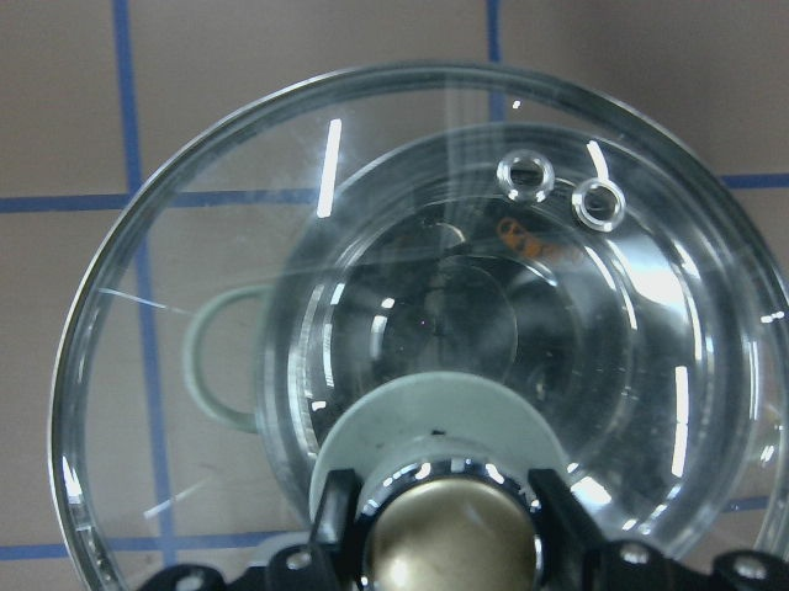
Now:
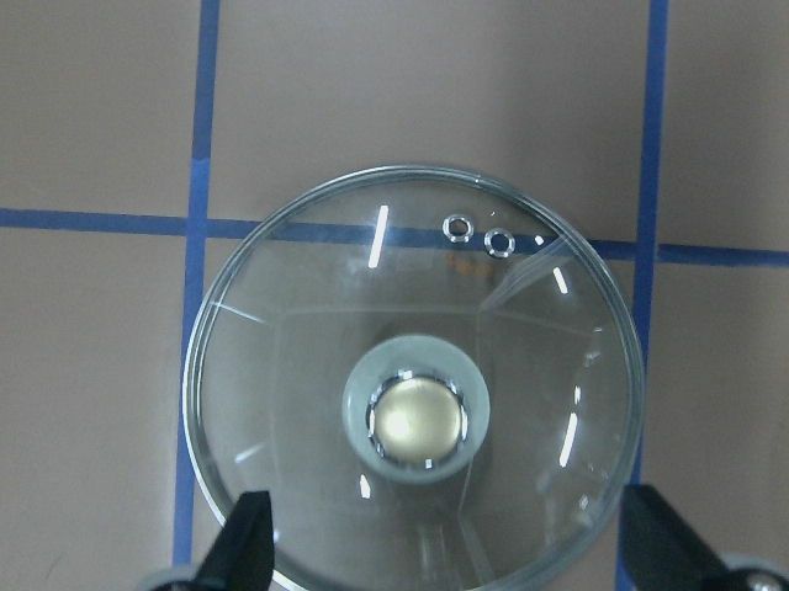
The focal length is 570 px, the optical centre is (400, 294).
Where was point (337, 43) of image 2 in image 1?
out of view
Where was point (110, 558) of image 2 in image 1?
out of view
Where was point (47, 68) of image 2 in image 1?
out of view
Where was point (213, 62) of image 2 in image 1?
out of view
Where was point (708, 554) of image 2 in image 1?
on the gripper
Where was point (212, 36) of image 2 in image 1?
out of view
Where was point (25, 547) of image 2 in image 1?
out of view
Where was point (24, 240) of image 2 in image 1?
out of view
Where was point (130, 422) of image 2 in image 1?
out of view
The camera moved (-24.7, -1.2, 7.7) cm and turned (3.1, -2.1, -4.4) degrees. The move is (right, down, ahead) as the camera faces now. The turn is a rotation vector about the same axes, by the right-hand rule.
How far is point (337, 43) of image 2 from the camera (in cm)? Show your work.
In image 1: out of view, so can't triangulate
Depth by eye ≈ 31.1 cm
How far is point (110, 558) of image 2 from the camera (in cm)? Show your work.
In image 1: out of view, so can't triangulate
Depth by eye ≈ 32.3 cm
